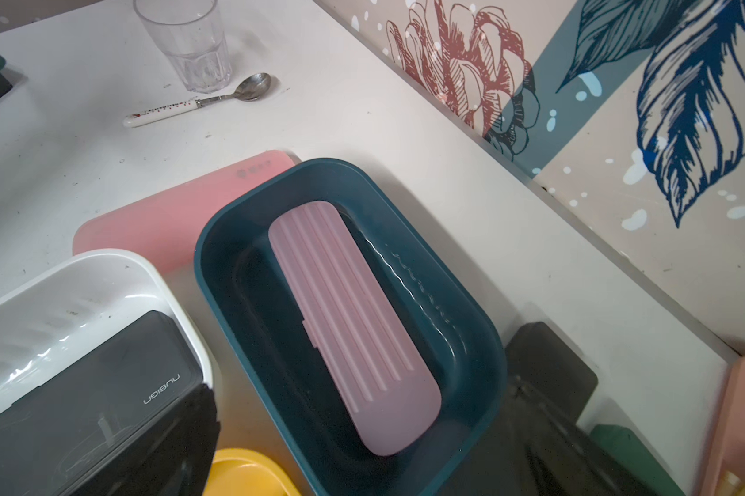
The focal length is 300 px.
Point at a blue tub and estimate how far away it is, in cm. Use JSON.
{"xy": [451, 329], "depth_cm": 27.8}
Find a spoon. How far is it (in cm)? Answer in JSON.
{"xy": [253, 86], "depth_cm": 39.6}
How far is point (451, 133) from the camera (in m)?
0.41
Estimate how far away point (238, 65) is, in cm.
41.4
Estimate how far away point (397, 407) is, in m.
0.24
